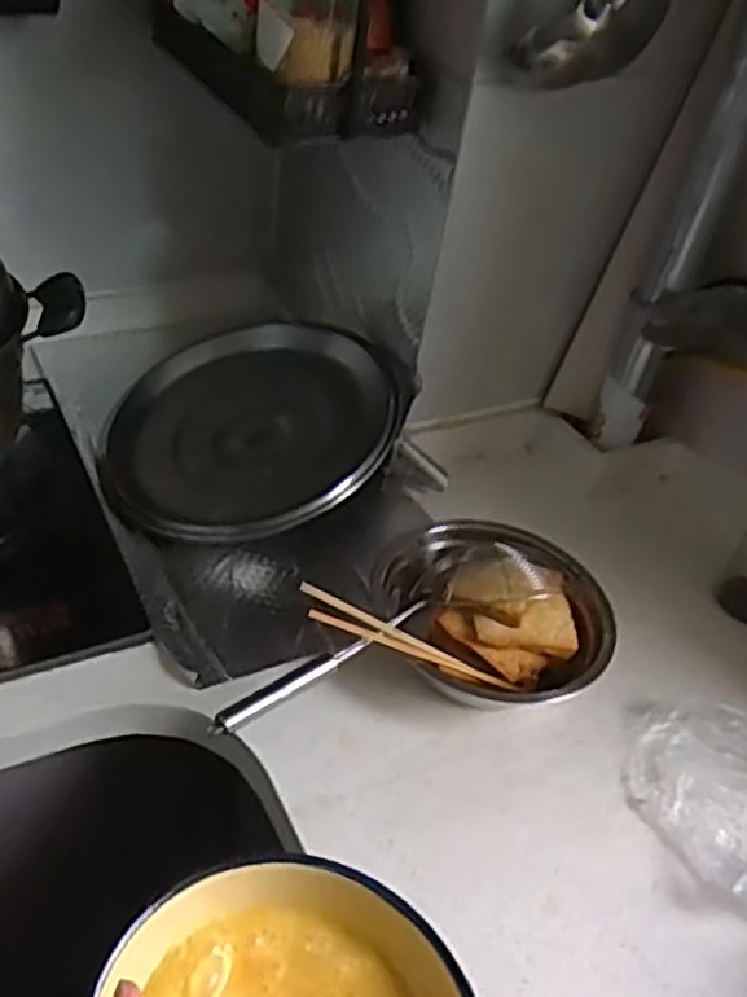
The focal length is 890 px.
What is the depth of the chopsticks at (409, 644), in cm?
76.7
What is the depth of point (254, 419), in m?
0.976
